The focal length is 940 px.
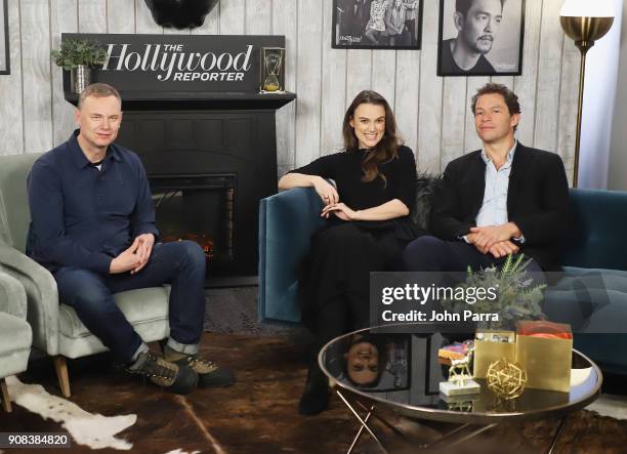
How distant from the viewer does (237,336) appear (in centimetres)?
408

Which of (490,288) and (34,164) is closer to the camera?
(490,288)

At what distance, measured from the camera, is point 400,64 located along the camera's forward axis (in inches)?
200

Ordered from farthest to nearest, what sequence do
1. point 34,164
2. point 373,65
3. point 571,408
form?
point 373,65 → point 34,164 → point 571,408

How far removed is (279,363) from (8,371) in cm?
110

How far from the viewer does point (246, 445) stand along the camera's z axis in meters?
2.92

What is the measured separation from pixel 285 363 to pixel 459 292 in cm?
112

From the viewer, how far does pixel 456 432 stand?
2.96 m

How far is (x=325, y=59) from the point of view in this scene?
498 cm

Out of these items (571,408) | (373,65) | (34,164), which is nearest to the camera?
(571,408)

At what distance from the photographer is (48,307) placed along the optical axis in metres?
3.22

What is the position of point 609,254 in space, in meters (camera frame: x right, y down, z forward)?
(1.20, 0.11, 3.81)

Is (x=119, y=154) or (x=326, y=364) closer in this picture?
(x=326, y=364)

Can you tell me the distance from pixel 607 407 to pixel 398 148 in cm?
129

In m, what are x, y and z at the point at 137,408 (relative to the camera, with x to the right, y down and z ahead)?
(-0.60, 0.62, 3.23)

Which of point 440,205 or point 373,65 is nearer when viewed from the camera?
point 440,205

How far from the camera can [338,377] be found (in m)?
2.54

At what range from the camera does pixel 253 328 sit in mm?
4211

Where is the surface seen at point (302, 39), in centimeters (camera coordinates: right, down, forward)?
(-6, -98, 492)

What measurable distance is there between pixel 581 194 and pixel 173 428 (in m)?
1.95

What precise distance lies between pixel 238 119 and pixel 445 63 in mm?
1199

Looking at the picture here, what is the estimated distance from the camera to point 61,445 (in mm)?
2900

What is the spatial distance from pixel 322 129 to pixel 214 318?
128cm
